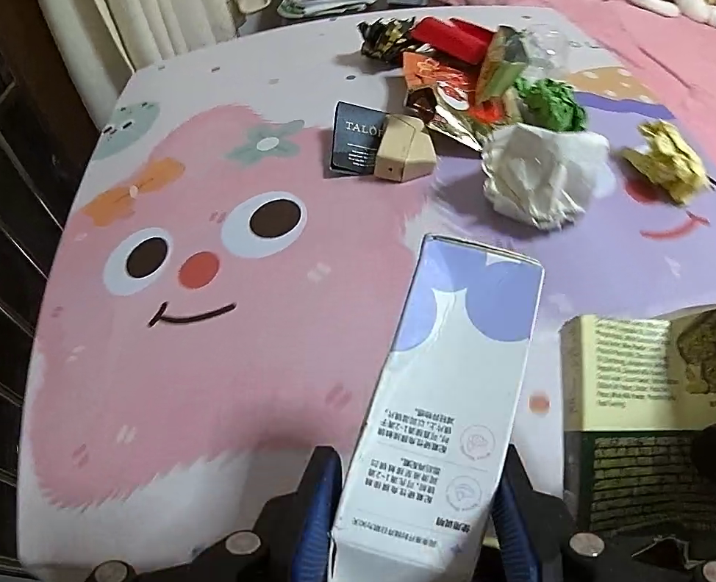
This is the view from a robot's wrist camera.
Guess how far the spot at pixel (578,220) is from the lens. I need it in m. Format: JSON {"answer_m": 0.316}
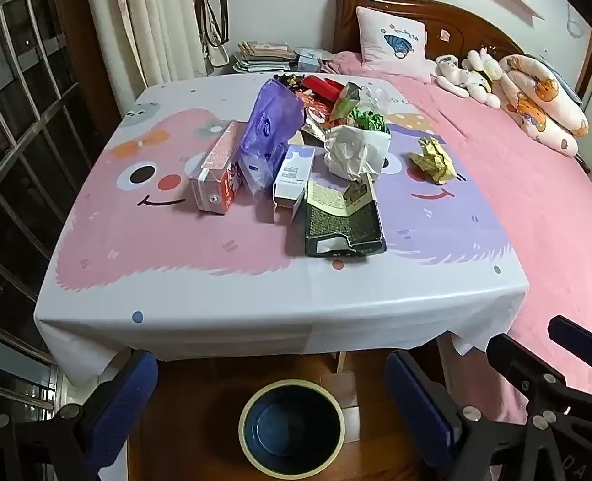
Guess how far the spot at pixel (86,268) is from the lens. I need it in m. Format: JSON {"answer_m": 0.270}
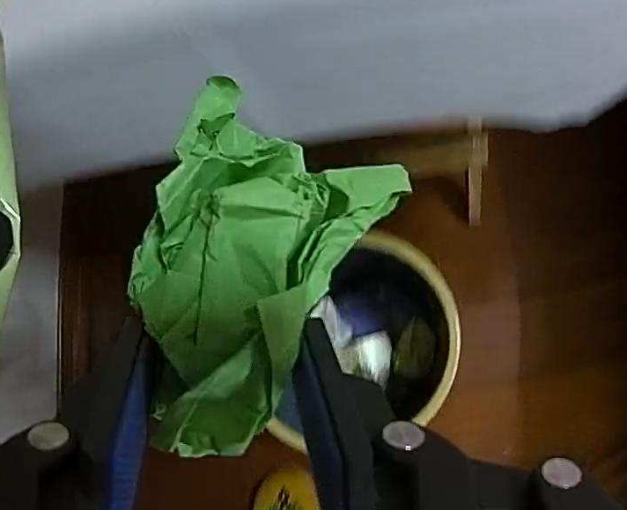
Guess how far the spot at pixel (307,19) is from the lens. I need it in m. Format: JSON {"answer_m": 0.195}
